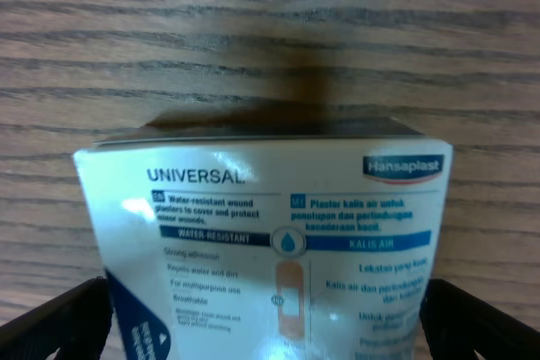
How far does the white box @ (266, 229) sit from the gripper fingertips?
approximately 3.2 cm

